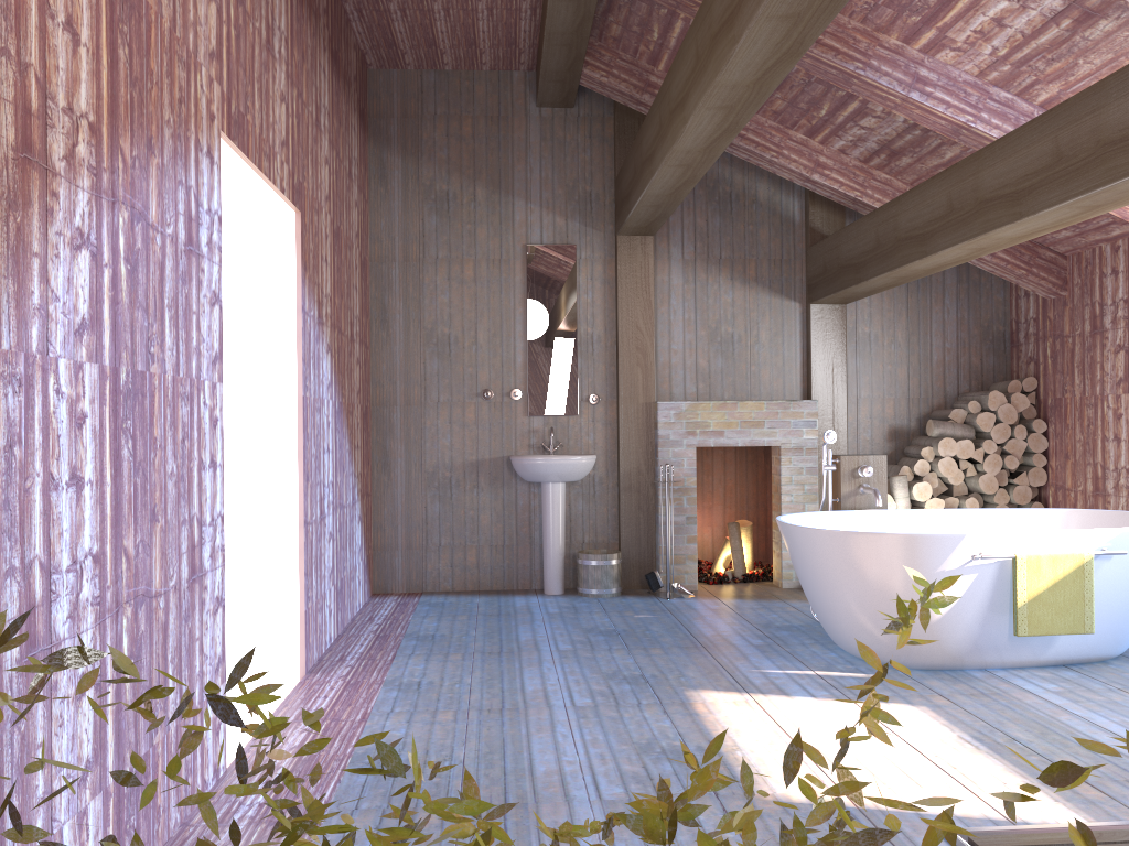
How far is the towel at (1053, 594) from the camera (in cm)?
425.6
